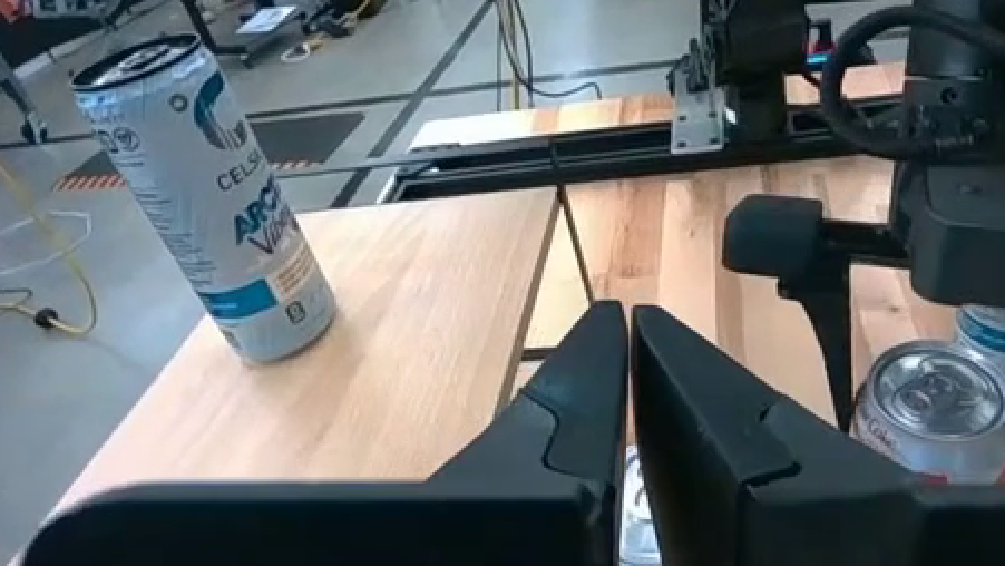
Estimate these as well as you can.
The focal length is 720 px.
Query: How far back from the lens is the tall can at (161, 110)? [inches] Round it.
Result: Approximately 11 inches
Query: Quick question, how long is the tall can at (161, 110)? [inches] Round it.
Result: Approximately 6 inches
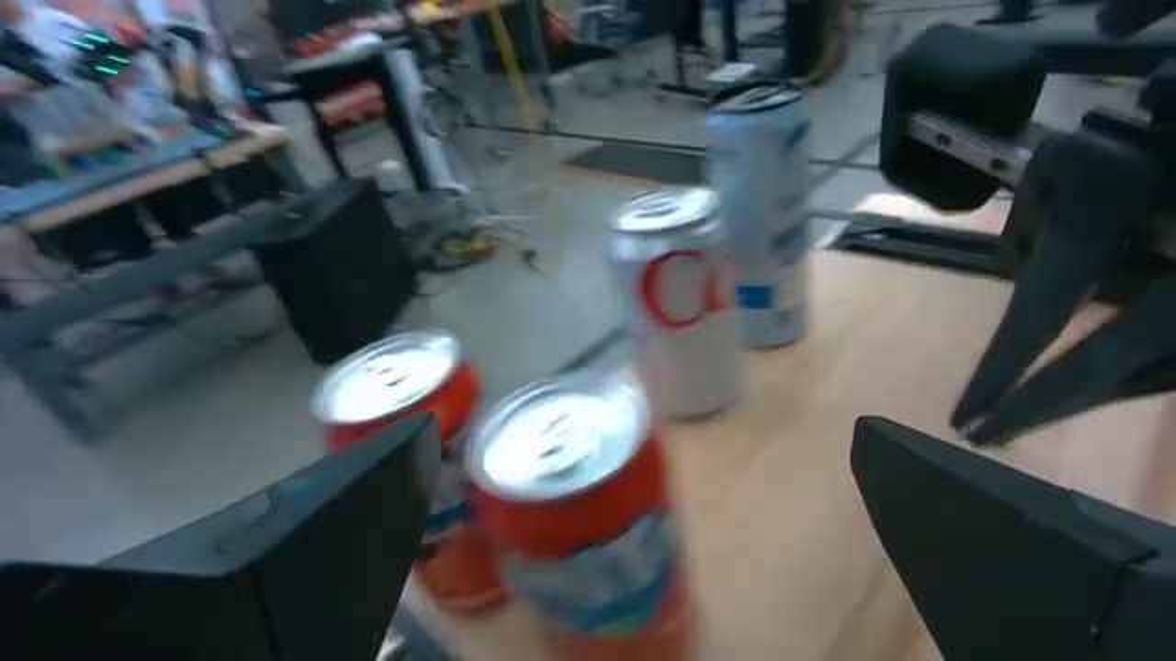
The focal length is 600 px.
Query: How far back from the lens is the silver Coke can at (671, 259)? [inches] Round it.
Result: Approximately 12 inches
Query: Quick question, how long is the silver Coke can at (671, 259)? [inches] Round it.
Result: Approximately 5 inches
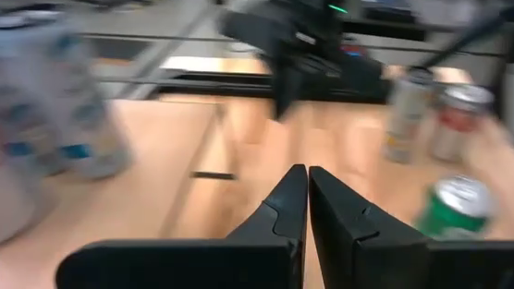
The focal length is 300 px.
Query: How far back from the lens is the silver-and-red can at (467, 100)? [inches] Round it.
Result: Approximately 18 inches
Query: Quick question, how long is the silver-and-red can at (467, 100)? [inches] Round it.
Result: Approximately 5 inches
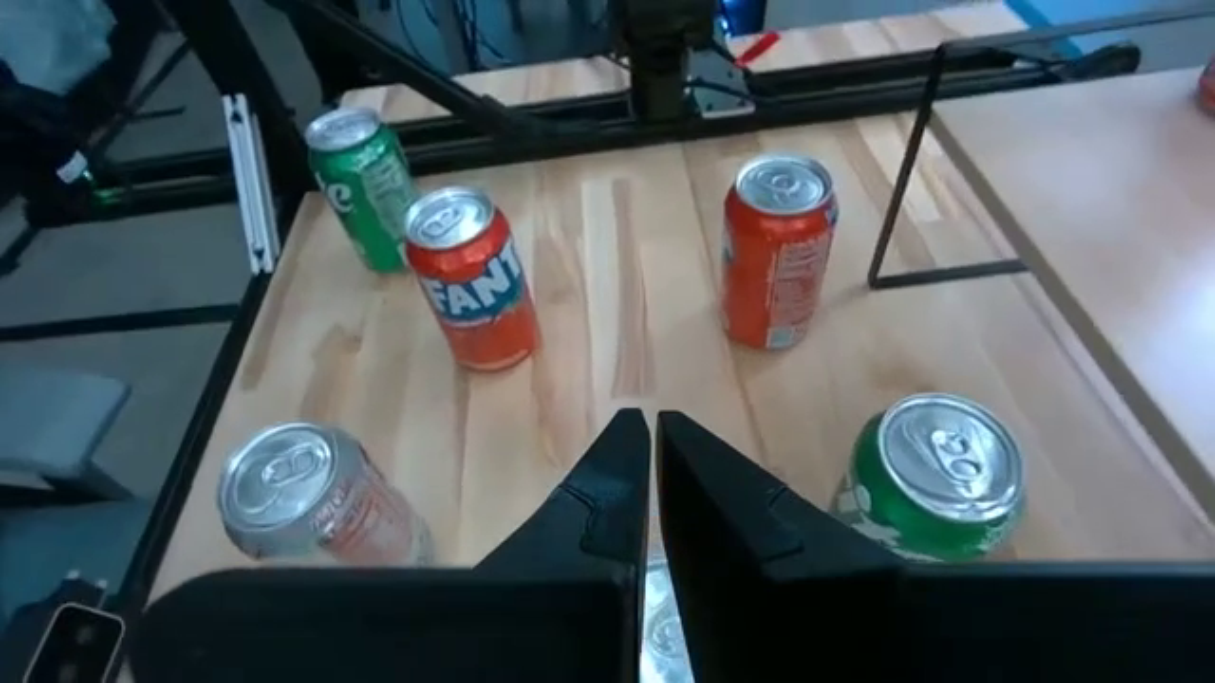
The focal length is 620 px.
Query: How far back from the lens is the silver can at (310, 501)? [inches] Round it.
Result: Approximately 10 inches
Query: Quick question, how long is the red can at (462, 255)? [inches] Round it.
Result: Approximately 5 inches
